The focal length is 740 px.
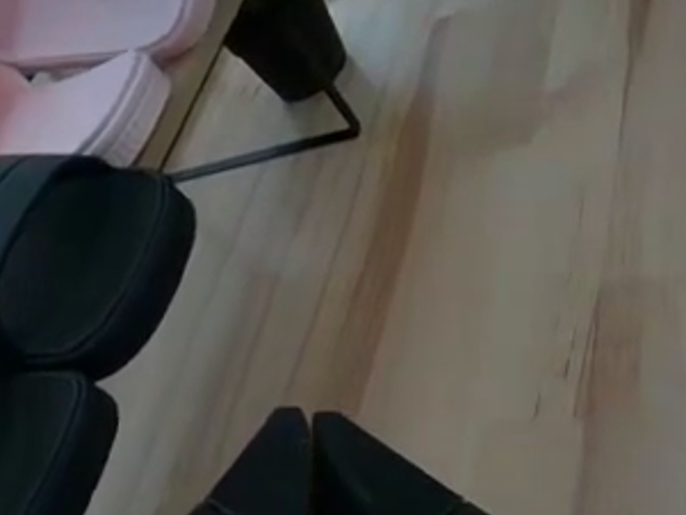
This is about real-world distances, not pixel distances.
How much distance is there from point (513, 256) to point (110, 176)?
0.711ft

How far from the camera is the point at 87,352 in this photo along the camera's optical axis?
23.7 centimetres

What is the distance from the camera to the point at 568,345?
0.357 metres

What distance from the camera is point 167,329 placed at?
1.693 ft

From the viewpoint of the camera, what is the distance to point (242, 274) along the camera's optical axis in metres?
0.511

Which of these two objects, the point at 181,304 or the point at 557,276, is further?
the point at 181,304

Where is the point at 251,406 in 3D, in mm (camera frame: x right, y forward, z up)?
(-54, 427, -88)

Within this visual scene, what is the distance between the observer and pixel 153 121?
1.202 ft

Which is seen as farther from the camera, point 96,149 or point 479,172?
point 479,172

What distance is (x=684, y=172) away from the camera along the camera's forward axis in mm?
390

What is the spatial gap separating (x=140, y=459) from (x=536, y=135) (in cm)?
30.9

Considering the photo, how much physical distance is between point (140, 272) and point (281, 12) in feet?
1.063

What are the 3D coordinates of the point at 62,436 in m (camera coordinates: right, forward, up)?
(-0.086, 0.213, -0.054)

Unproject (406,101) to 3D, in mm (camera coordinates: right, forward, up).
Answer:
(42, 547, 109)

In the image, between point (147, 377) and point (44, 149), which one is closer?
point (44, 149)

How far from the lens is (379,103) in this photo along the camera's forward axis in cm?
56.3

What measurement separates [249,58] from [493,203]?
22.9cm

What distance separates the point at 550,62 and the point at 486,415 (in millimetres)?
250

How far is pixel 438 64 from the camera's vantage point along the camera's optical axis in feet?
1.824

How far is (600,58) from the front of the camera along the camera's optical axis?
0.475m

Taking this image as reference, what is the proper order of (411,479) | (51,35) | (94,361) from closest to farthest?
(411,479), (94,361), (51,35)

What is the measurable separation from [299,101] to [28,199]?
1.229ft

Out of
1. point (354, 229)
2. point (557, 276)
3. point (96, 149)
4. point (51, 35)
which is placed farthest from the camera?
point (354, 229)
